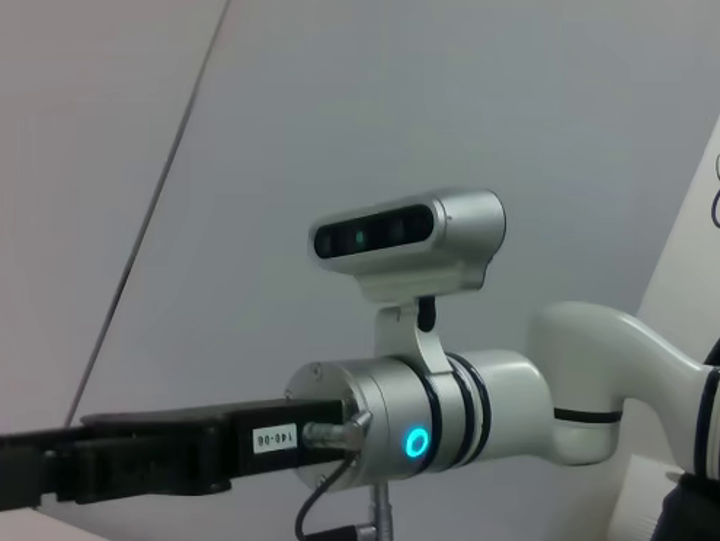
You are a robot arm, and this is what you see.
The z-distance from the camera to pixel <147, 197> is 27.2 in.
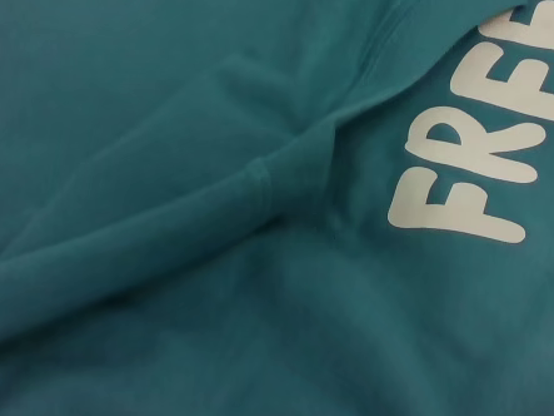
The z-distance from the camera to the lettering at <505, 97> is 11.7 in.
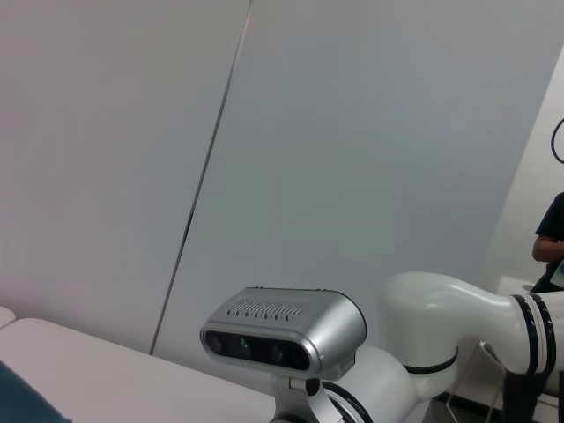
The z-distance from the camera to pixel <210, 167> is 28.1 in.
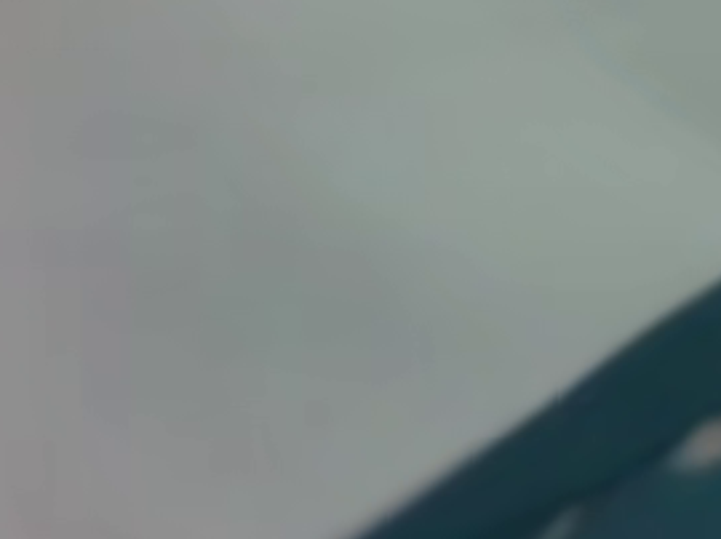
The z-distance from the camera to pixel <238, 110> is 23.1 in.
